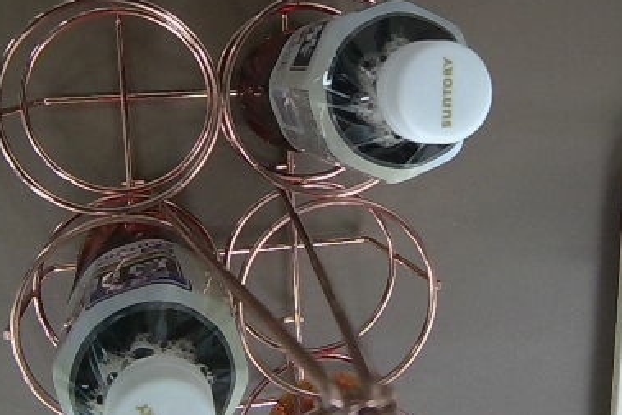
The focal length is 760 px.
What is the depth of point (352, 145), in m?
0.254
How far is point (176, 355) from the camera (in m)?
0.231
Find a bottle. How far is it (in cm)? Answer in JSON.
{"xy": [148, 369], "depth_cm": 21.2}
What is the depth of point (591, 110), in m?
0.461
